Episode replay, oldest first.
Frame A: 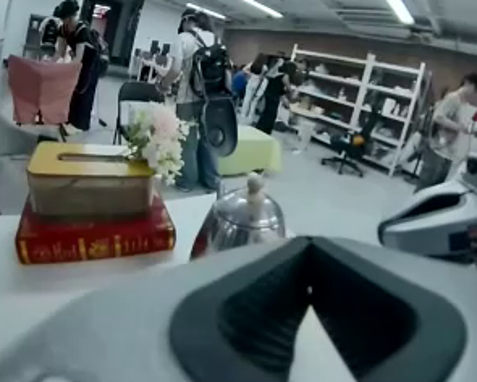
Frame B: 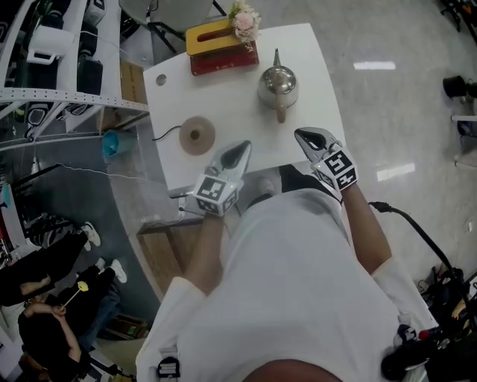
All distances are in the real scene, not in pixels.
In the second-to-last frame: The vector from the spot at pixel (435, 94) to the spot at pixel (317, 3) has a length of 9 ft.
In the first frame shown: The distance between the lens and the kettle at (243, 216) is 1 ft.
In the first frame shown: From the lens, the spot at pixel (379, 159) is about 12 ft away.
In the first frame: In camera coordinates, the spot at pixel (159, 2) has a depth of 13 ft.
